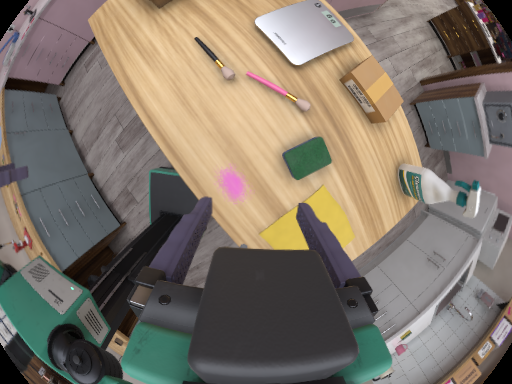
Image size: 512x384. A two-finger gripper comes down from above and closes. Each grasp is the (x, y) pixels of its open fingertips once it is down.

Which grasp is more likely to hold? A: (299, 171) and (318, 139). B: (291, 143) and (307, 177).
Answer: B

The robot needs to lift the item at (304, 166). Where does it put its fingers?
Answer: [[297, 139], [313, 174]]

